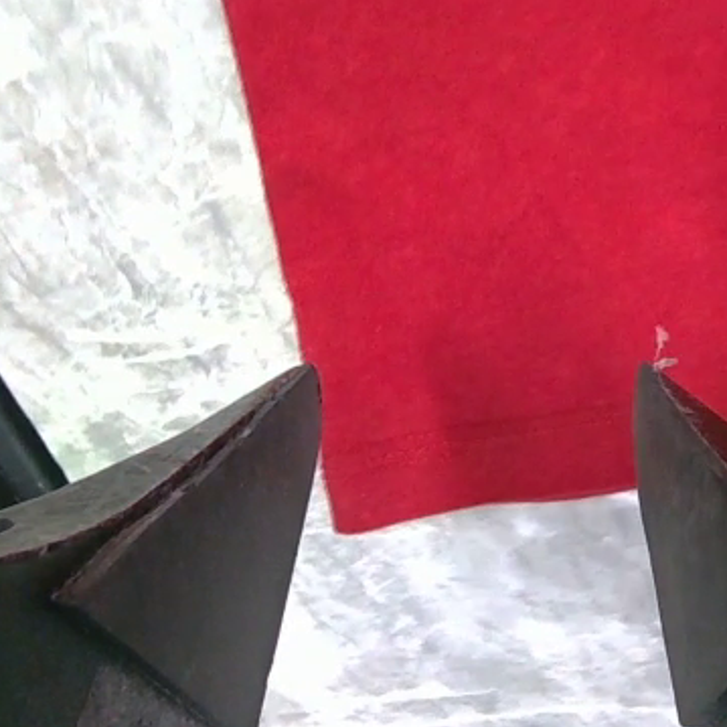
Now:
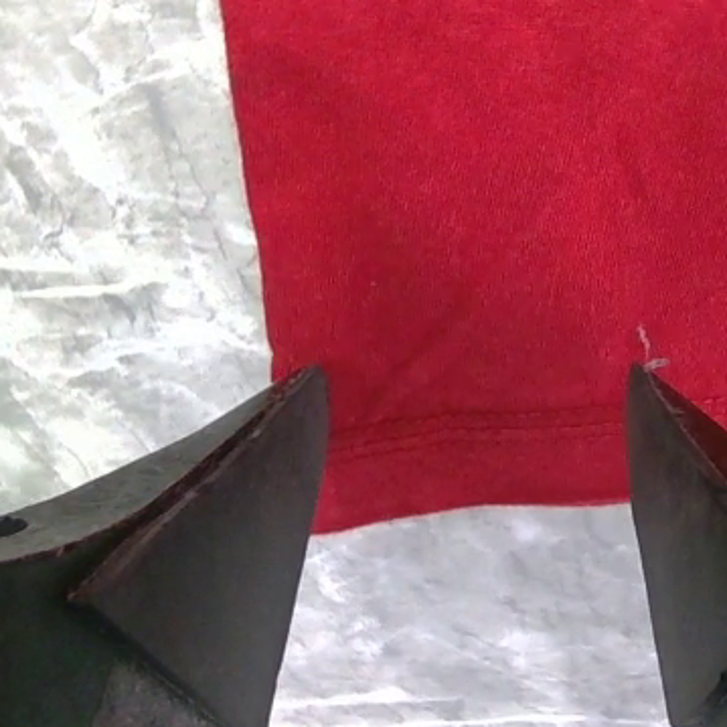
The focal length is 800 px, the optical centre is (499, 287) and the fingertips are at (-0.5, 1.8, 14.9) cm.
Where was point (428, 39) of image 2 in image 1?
[397, 149]
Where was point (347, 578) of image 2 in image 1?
[386, 579]
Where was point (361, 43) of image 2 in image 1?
[351, 157]
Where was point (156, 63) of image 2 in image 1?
[215, 186]
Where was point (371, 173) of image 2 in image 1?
[367, 246]
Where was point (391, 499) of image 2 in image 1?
[412, 503]
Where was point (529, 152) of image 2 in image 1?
[481, 218]
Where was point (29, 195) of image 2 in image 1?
[134, 287]
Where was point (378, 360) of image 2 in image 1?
[387, 388]
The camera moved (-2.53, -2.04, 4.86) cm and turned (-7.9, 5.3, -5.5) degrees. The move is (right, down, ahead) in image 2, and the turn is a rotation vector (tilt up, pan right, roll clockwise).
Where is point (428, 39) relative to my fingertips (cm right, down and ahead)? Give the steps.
In image 1: (397, 149)
Lens distortion: small
Without the rotation = (397, 149) rotated by (7.9, -5.3, 5.5) degrees = (336, 15)
Parallax in x = 336 − 428 = -92 px
Pixels from centre = 336 − 499 = -163 px
Depth = (focal length × move right − pixels from centre × move ahead) / parallax = (800 × (-2.53) − (-163) × 4.86) / (-92) = (-2024 − (-792.18)) / (-92) = -1231.82 / (-92) = 13.4 cm
Right of the camera = (x − centre x) × depth / focal length = (428 − 499) × 13.4 / 800 = -1.2 cm
Down from the camera = (y − centre y) × depth / focal length = (39 − 287) × 13.4 / 800 = -4.2 cm
From the fingertips = (right, down, depth) − fingertips = (-1.2, -4.2, 13.4) − (-0.5, 1.8, 14.9) = (-0.7, -6.0, -1.5) cm
Would the fingertips close on that exact spot? no
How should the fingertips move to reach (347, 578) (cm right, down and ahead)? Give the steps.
In image 1: (386, 579)
Lens distortion: small
Without the rotation = (386, 579) rotated by (7.9, -5.3, 5.5) degrees = (293, 448)
Parallax in y = 448 − 578 = -130 px
Pixels from centre = 448 − 287 = 161 px
Depth = (focal length × move down − pixels from centre × move ahead) / parallax = (800 × (-2.04) − 161 × 4.86) / (-130) = (-1632 − 782.46) / (-130) = -2414.46 / (-130) = 18.6 cm
Right of the camera = (x − centre x) × depth / focal length = (347 − 499) × 18.6 / 800 = -3.5 cm
Down from the camera = (y − centre y) × depth / focal length = (578 − 287) × 18.6 / 800 = 6.8 cm
From the fingertips = (right, down, depth) − fingertips = (-3.5, 6.8, 18.6) − (-0.5, 1.8, 14.9) = (-3.0, 5.0, 3.7) cm
Would the fingertips close on that exact spot? no
